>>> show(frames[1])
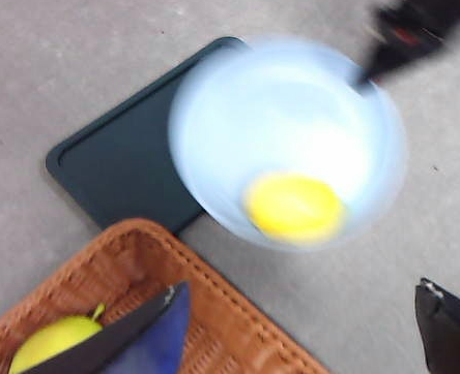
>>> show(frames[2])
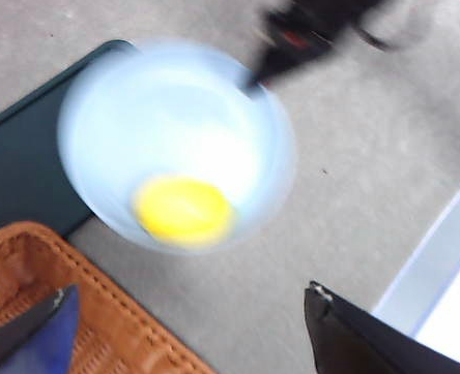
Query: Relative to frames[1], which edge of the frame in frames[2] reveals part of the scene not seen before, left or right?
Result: right
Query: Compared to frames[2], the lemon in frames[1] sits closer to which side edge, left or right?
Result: right
